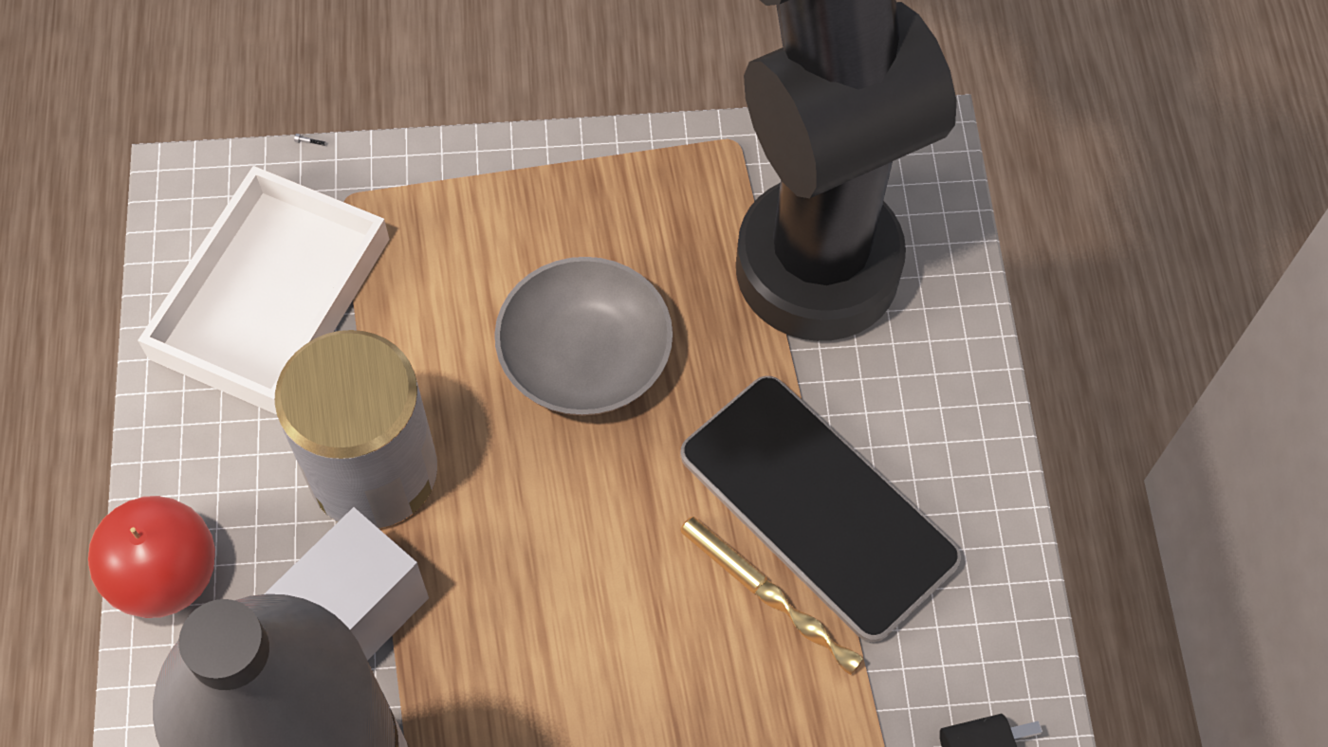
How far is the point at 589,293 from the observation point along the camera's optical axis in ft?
3.425

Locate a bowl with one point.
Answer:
(583, 336)

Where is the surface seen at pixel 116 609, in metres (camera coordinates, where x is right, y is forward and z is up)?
(-0.304, 0.966, -0.131)

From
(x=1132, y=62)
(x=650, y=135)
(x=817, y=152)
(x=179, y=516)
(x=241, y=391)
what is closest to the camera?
(x=817, y=152)

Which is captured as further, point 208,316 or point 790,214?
point 208,316

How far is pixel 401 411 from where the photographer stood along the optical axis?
89.7 centimetres

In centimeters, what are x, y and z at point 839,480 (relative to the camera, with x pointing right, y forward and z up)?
(10.0, 99.4, -6.1)

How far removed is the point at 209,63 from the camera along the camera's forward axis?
6.627 feet

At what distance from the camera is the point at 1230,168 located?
6.476 feet

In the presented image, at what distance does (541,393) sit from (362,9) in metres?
1.172

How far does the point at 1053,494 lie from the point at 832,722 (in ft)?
2.992

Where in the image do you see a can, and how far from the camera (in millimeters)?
(358, 427), 893 millimeters

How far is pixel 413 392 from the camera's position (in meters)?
0.904

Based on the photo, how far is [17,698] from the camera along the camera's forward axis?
5.534 feet

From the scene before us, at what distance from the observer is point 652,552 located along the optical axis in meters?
0.982

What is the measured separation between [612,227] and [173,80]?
1.105 m

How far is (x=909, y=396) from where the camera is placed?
103.0 cm

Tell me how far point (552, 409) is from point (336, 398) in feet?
0.458

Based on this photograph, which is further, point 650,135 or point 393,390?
point 650,135
